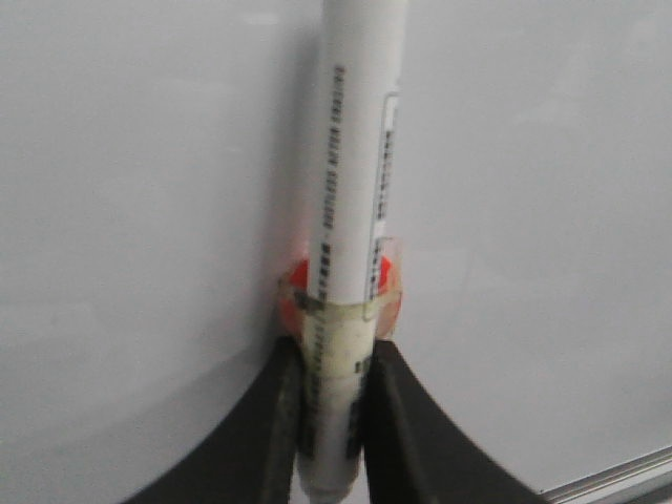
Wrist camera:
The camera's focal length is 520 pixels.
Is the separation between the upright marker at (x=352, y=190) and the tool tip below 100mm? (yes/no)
Yes.
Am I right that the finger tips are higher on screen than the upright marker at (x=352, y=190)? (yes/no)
No.
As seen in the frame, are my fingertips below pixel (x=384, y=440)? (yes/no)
No.
